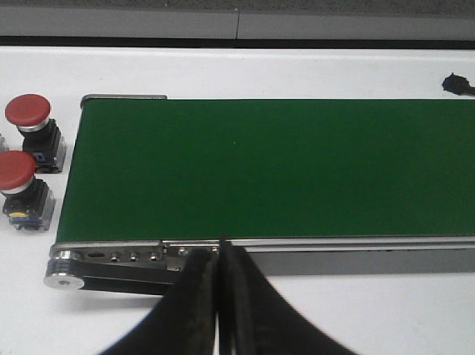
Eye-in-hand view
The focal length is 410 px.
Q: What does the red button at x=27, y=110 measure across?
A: 3.9 centimetres
